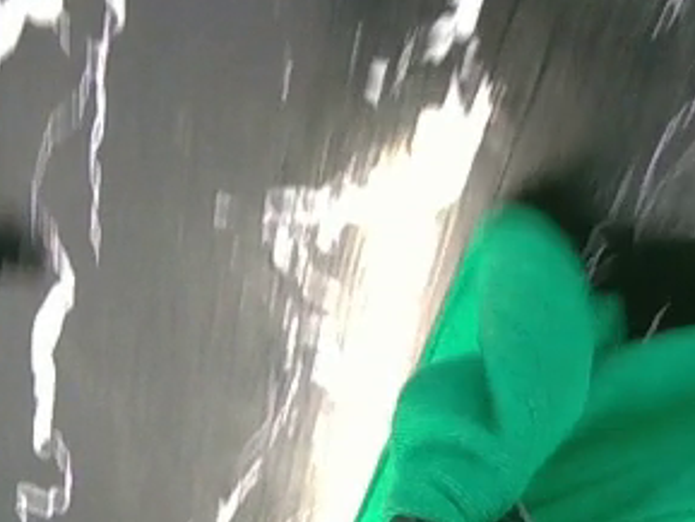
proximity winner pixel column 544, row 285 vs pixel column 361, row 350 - pixel column 544, row 285
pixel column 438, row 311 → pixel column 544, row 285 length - 1.5 inches
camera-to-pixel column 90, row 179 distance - 10.2 inches
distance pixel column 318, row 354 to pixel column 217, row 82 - 2.9 inches
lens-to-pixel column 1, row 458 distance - 11.4 inches
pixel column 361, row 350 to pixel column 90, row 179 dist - 3.3 inches
